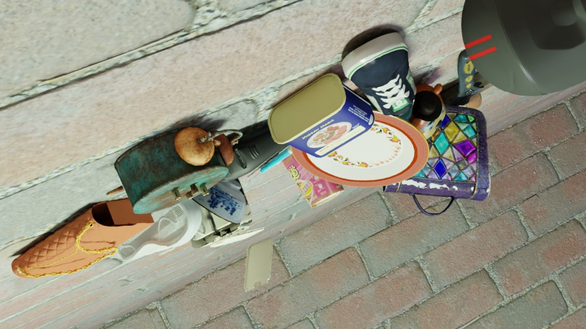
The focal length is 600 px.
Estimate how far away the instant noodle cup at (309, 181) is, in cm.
112.8
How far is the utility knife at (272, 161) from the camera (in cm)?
109.6
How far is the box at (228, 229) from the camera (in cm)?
100.9
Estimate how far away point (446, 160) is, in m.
1.18
